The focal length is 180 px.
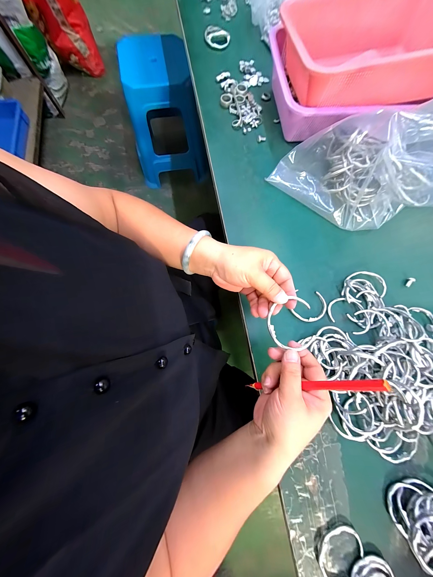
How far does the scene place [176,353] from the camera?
19.2 cm

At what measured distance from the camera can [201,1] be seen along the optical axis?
1.579 ft

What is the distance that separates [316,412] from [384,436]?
202 millimetres

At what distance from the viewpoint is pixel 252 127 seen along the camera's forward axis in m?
0.398

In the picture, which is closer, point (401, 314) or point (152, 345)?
point (152, 345)

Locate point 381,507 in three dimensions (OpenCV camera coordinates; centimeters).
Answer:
(24.0, 31.9, 26.5)

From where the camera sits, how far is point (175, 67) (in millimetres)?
738

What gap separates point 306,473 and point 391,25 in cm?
81.2

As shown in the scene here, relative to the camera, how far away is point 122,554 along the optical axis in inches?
5.05

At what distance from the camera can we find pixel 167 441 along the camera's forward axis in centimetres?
16.8

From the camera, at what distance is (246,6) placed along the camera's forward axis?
1.571 ft

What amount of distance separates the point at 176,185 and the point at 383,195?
3.667 feet

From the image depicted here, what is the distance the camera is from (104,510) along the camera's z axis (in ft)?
0.400

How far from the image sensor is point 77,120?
1236mm

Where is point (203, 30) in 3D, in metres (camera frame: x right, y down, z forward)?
(-0.033, -0.652, 0.460)

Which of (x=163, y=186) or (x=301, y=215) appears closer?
(x=301, y=215)

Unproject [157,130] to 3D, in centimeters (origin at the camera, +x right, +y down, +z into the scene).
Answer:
(-41.1, -109.2, 126.0)

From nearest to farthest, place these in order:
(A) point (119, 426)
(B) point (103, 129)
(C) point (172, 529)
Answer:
(A) point (119, 426), (C) point (172, 529), (B) point (103, 129)

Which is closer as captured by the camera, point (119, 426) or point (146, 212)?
point (119, 426)

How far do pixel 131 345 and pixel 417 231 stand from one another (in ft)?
1.805

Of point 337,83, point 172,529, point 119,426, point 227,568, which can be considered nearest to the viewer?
point 119,426

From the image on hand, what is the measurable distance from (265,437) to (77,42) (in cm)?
222.1

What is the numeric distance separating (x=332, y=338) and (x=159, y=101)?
111.7 centimetres
